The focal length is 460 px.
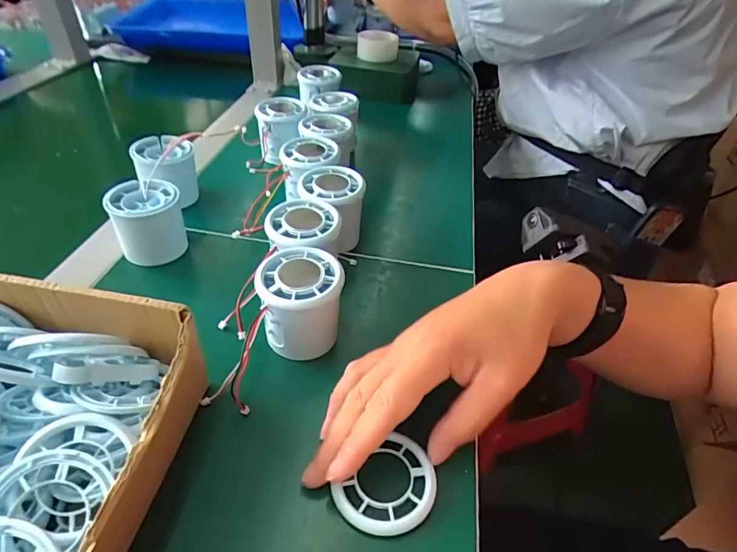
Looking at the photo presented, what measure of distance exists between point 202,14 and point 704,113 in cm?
91.7

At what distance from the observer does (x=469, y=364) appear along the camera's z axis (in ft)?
0.835

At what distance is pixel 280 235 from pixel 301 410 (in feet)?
0.405

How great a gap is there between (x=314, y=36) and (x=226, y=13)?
325mm

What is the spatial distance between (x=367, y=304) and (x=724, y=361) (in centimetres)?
26.6

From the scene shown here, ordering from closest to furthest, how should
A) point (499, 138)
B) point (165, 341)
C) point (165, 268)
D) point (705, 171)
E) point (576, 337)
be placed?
1. point (165, 341)
2. point (576, 337)
3. point (165, 268)
4. point (705, 171)
5. point (499, 138)

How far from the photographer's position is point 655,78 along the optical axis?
23.72 inches

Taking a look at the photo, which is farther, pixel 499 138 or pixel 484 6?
pixel 499 138

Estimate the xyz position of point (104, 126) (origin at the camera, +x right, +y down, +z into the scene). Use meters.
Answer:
(-0.466, -0.265, 0.816)

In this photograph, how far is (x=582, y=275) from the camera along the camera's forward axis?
0.306 meters

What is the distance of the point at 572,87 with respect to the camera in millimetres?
631

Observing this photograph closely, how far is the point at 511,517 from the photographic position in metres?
0.480

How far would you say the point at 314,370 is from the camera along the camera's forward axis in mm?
336

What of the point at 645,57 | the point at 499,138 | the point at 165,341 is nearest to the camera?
the point at 165,341

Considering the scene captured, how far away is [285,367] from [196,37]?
0.655m

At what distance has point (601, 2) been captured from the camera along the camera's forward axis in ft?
1.791

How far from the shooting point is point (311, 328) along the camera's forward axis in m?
0.301

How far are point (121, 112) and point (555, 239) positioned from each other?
1.005m

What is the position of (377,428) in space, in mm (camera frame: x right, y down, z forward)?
(4, 79, 239)

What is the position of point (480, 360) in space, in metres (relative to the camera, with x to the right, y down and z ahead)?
(0.061, 0.046, 0.254)

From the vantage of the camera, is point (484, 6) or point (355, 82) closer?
point (484, 6)

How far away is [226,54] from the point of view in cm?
75.3
